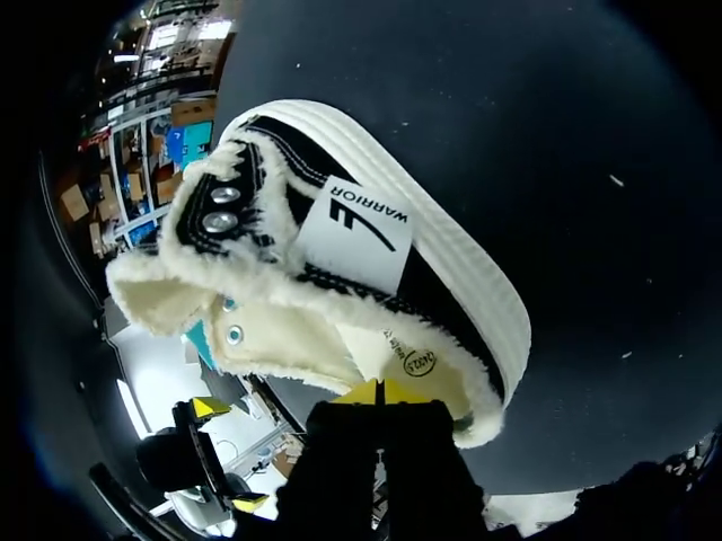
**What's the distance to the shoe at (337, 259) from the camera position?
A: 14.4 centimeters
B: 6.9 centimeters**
B

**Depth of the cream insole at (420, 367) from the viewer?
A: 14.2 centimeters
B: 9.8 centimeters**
B

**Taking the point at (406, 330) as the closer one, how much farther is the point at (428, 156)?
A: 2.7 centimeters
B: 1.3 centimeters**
A

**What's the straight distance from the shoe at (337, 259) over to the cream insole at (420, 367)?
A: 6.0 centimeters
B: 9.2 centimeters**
A

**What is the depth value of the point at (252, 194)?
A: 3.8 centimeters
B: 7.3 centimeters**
B

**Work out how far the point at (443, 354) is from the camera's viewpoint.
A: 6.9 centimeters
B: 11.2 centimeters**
A

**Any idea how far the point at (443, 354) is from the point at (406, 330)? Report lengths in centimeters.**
1.4 centimeters

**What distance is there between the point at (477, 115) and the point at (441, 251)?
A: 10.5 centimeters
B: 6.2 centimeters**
B

